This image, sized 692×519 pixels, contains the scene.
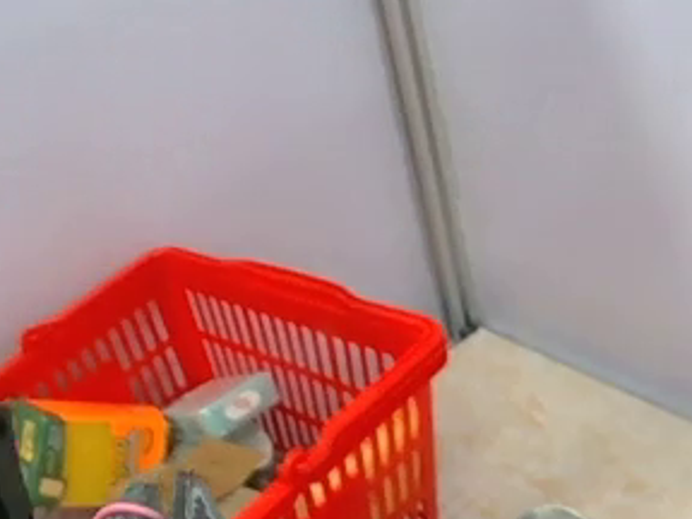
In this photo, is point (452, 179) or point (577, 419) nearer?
point (577, 419)

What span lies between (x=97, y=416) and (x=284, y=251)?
0.268 meters

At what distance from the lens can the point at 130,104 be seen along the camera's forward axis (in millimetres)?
770

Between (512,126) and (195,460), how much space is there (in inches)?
16.10

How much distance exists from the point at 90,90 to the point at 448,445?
1.471ft

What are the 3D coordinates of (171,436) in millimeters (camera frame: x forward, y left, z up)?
(760, 143, -146)

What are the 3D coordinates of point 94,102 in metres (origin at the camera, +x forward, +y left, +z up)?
(0.749, 0.201, 0.126)

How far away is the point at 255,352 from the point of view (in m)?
0.784

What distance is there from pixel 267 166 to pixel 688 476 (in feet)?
1.440

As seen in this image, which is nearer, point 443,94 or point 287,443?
point 287,443

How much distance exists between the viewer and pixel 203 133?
81.8 cm

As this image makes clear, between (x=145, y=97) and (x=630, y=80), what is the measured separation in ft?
1.220

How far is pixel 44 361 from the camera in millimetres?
739

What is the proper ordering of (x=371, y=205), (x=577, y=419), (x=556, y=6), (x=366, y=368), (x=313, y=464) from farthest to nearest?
(x=371, y=205) → (x=577, y=419) → (x=556, y=6) → (x=366, y=368) → (x=313, y=464)

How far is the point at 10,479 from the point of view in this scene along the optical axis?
0.913ft

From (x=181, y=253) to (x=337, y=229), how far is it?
197mm

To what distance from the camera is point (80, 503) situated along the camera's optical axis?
698mm

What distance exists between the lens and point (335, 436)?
0.556m

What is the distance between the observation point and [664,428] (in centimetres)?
84.3

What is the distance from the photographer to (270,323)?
751mm

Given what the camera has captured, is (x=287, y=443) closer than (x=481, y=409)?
Yes

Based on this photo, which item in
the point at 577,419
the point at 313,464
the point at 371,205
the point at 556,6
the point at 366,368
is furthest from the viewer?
the point at 371,205

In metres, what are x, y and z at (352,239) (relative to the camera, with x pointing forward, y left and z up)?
(0.957, -0.003, 0.019)
